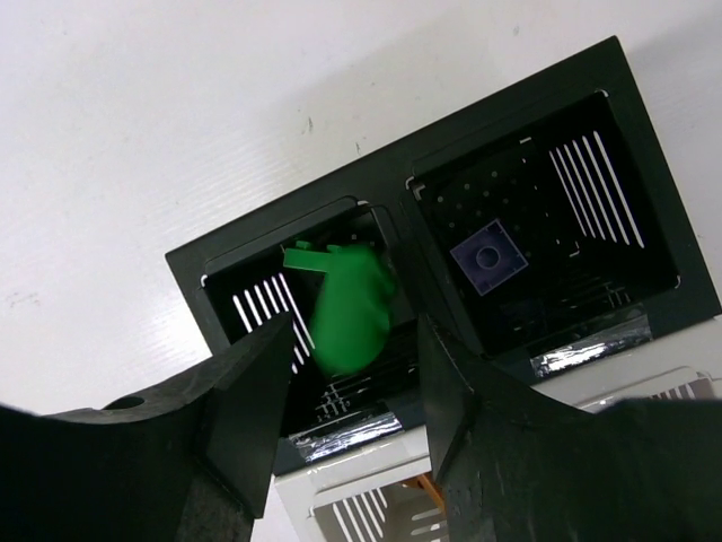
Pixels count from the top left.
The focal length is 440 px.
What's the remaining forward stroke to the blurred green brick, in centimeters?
3.9cm
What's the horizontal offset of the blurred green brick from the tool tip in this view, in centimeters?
Left 0.3cm
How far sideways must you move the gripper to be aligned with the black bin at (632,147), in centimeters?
Right 9.7cm
